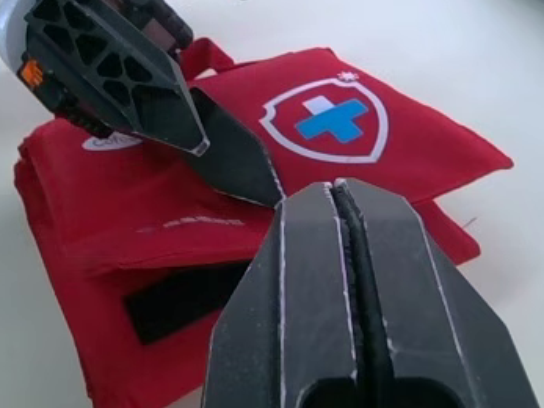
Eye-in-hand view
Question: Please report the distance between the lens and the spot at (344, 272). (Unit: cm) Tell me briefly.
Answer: Looks like 6.9 centimeters.

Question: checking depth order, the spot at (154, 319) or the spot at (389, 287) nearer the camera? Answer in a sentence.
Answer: The spot at (389, 287) is nearer.

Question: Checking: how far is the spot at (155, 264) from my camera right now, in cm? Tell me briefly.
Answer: Depth: 22.9 centimeters.

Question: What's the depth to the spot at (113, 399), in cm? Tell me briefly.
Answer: Looks like 23.1 centimeters.

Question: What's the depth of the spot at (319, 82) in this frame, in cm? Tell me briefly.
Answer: Around 31.3 centimeters.

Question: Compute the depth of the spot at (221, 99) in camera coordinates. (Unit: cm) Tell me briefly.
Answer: 30.6 centimeters or so.

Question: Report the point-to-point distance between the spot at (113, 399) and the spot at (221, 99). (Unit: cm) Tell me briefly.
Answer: Approximately 14.9 centimeters.

